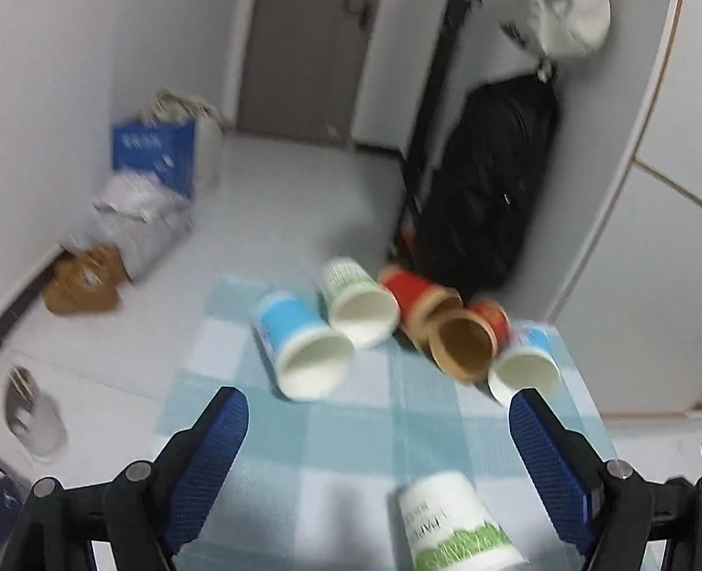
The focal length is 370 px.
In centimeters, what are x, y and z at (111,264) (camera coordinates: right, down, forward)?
(-69.1, -6.6, 91.3)

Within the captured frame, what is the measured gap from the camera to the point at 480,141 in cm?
57.6

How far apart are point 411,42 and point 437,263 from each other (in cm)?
212.2

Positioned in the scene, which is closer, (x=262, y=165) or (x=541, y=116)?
(x=541, y=116)

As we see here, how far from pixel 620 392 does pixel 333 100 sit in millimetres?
2407

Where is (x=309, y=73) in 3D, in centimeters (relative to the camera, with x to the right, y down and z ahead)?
(-30.7, -145.3, 225.4)

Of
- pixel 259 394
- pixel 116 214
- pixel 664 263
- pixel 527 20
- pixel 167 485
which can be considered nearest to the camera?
pixel 167 485

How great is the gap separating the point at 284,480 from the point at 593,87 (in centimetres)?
66.8

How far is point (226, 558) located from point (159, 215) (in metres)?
1.164

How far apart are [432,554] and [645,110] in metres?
0.550

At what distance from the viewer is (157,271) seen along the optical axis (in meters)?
1.080

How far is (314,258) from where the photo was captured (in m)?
1.313

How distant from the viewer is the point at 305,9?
1982 mm

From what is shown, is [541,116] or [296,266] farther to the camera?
[296,266]

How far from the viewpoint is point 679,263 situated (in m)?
0.464

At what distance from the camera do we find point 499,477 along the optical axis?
0.273 m

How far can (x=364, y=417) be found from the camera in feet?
1.022

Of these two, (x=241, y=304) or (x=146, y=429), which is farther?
(x=146, y=429)

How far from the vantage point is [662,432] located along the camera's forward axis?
31.04 inches

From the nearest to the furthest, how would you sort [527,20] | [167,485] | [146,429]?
[167,485] < [527,20] < [146,429]

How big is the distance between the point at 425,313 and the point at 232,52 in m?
2.532

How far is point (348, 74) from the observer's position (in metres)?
2.251

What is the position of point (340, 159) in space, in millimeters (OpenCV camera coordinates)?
(-78, -822, 2347)
